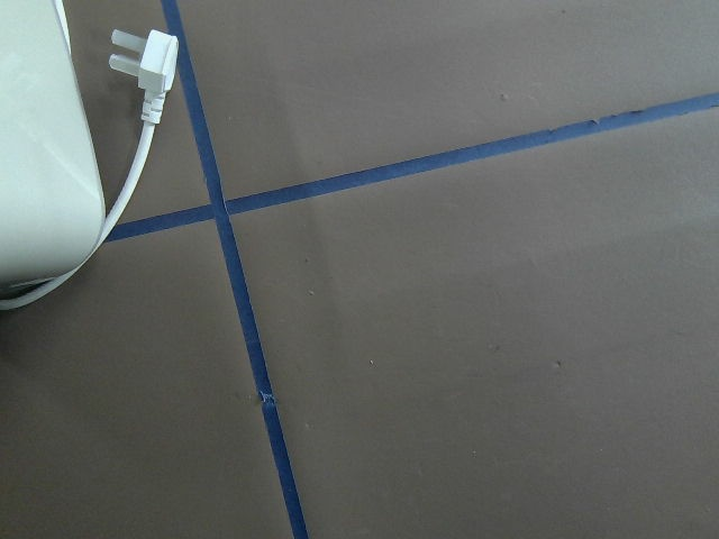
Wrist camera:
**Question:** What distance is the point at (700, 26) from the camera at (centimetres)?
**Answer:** 35.6 centimetres.

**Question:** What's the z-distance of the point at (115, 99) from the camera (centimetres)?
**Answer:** 33.4 centimetres.

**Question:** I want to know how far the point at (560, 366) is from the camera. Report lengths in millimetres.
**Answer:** 362 millimetres.

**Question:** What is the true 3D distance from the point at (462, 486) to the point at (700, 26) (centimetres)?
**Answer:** 35.7 centimetres.

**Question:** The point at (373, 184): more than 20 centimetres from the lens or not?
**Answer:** Yes.

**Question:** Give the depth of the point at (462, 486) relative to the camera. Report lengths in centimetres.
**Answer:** 36.3 centimetres.

